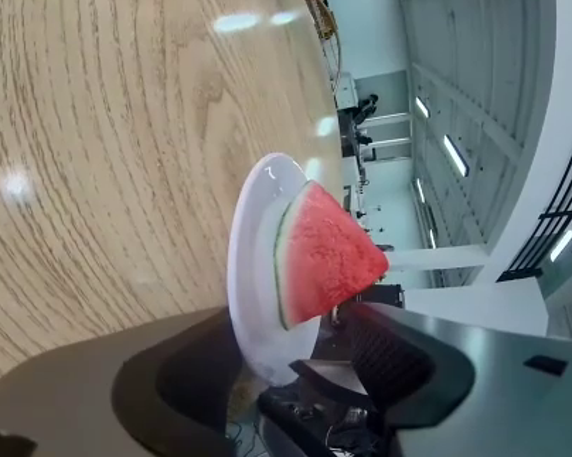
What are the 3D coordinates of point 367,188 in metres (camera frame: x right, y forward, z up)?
(1.789, 4.421, 0.853)

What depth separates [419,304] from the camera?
2637mm

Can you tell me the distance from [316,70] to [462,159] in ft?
12.18

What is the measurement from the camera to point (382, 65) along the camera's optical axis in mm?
4285

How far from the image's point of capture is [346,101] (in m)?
5.01

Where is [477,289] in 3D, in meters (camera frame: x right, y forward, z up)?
(2.722, 2.394, -0.966)

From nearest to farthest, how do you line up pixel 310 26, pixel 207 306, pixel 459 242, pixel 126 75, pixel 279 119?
pixel 126 75 → pixel 207 306 → pixel 279 119 → pixel 310 26 → pixel 459 242

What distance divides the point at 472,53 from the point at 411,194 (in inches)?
113.54

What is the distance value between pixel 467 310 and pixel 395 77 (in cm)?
509.5

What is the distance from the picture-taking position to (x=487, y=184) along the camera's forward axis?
7.345ft

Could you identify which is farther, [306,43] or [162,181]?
[306,43]

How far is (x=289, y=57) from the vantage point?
0.18 m

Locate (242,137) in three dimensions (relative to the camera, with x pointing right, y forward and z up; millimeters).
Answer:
(-26, 115, 52)

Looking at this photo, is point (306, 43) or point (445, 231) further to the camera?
point (445, 231)

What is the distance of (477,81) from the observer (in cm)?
183.0

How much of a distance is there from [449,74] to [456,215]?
2591 mm

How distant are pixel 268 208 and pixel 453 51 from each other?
432.6cm

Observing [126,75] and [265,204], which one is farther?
[265,204]

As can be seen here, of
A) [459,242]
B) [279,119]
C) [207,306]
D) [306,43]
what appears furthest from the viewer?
[459,242]

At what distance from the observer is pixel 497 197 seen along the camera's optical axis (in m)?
2.05

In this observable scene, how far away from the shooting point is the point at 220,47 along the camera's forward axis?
9.4 cm

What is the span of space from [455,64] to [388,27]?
2569 millimetres

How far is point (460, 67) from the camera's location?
2.10 m
